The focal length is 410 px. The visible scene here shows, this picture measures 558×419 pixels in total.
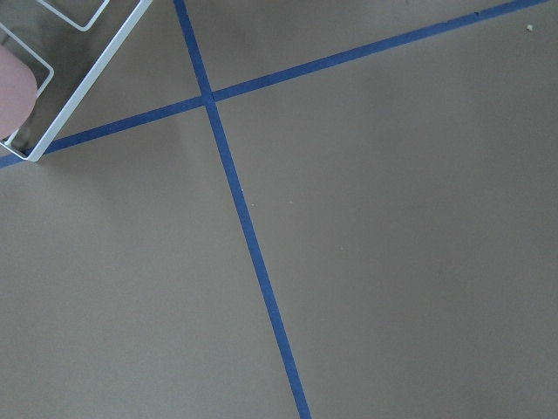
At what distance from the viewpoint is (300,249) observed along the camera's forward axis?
379 millimetres

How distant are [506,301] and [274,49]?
32.1cm

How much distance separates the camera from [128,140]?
38.0cm

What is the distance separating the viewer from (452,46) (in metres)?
0.383

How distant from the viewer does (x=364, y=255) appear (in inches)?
14.93

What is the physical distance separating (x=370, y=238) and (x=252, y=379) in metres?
0.170

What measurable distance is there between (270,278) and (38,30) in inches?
12.56

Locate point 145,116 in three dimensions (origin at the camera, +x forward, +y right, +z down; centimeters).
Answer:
(38.0, -12.6, -8.9)

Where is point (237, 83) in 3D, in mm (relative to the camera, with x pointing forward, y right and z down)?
(381, -39, -121)

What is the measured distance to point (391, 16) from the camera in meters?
0.383

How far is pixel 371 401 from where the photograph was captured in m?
0.377

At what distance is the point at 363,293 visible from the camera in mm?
379

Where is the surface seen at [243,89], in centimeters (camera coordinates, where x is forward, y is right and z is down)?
(38.1, -3.4, -11.5)

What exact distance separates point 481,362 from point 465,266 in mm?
91

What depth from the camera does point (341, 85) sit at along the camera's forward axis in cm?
38.2

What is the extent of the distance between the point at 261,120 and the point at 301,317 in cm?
18.7

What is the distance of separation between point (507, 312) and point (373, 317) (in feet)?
0.414

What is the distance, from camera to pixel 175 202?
1.243 feet
